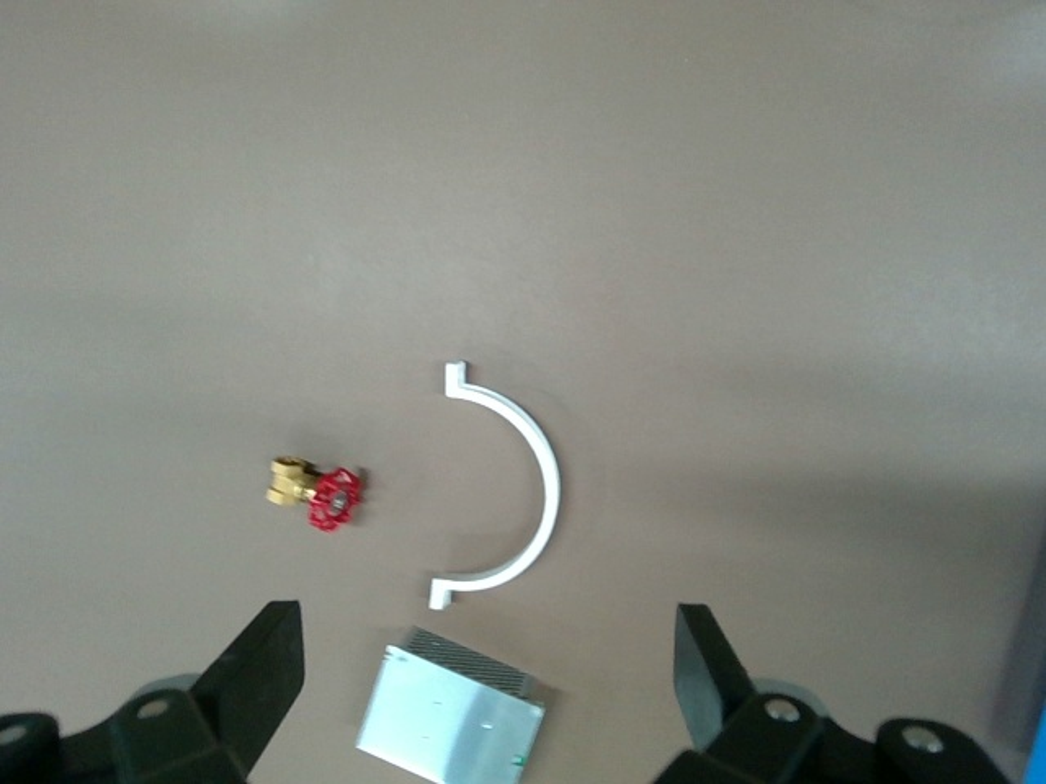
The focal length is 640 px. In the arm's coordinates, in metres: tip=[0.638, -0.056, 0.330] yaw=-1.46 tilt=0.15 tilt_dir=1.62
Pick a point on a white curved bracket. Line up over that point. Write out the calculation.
White curved bracket: pixel (460, 391)
Going straight down, the gripper lands at: (579, 444)
Error right in the picture ≈ -0.089 m
Error up in the picture ≈ 0.044 m
Picture right, in the arm's axes = (cos(yaw), sin(yaw)) = (cos(-1.46), sin(-1.46)) = (0.111, -0.994)
Picture up, in the arm's axes = (-sin(yaw), cos(yaw)) = (0.994, 0.111)
Move = error right × picture right + error up × picture up = -0.089 × (0.111, -0.994) + 0.044 × (0.994, 0.111) = (0.034, 0.093) m
New position = tip + move = (0.638, -0.056) + (0.034, 0.093) = (0.672, 0.037) m
Distance to move = √(0.034² + 0.093²) = 0.099 m
Lined up before the move (within 0.02 m)? 0.099 ≥ 0.02, so no
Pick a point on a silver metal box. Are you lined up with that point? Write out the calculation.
Silver metal box: pixel (451, 714)
Going straight down, the gripper lands at: (579, 444)
Error right in the picture ≈ -0.101 m
Error up in the picture ≈ -0.210 m
Picture right, in the arm's axes = (cos(yaw), sin(yaw)) = (cos(-1.46), sin(-1.46)) = (0.111, -0.994)
Picture up, in the arm's axes = (-sin(yaw), cos(yaw)) = (0.994, 0.111)
Move = error right × picture right + error up × picture up = -0.101 × (0.111, -0.994) + (-0.210) × (0.994, 0.111) = (-0.220, 0.077) m
New position = tip + move = (0.638, -0.056) + (-0.220, 0.077) = (0.418, 0.021) m
Distance to move = √((-0.220)² + 0.077²) = 0.233 m
Lined up (within 0.02 m)? 0.233 ≥ 0.02, so no
